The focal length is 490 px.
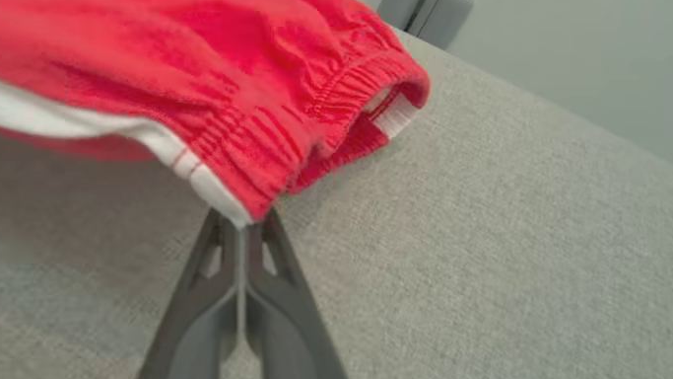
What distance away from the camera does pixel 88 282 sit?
0.569 feet

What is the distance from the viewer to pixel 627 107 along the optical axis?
680mm

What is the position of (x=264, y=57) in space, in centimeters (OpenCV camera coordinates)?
(-2.7, -5.1, 18.8)

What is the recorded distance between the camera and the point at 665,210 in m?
0.32

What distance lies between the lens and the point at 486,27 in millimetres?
681

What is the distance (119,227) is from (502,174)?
20.0 centimetres

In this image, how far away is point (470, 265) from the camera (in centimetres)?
23.9

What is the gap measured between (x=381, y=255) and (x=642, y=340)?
0.12 meters

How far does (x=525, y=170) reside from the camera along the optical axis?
293 mm

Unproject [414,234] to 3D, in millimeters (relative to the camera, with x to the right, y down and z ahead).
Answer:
(34, 21, 238)

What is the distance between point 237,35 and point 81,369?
0.14m

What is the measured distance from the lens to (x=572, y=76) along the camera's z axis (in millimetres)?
682

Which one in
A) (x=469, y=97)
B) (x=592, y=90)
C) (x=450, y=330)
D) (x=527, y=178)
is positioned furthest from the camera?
(x=592, y=90)

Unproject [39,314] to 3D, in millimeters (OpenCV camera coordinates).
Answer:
(-108, 47, 161)

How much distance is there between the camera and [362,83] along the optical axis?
0.615ft

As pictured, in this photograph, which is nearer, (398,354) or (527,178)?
(398,354)

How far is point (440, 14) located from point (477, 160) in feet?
1.50

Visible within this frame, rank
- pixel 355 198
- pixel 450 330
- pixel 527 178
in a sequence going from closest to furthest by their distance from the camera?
pixel 450 330 < pixel 355 198 < pixel 527 178

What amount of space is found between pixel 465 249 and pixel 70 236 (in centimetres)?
17.6

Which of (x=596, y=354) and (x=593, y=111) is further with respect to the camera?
(x=593, y=111)

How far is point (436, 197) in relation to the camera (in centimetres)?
25.6

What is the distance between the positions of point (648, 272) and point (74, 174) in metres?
0.28

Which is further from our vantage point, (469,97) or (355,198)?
(469,97)
